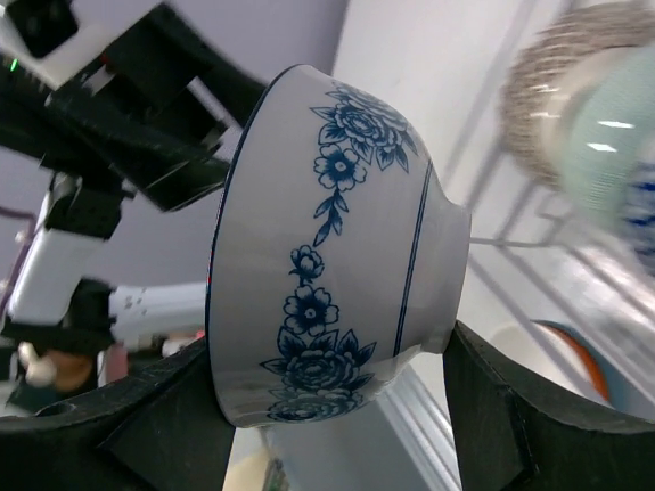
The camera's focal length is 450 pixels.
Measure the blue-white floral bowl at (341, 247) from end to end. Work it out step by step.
Real span: about 9.1 cm
Opposite edges: (310, 420), (368, 95)
Apparent span = sqrt((368 - 310)^2 + (420 - 95)^2) = 330 px
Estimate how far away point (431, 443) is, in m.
0.54
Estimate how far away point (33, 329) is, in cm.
53.2
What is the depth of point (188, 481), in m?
0.10
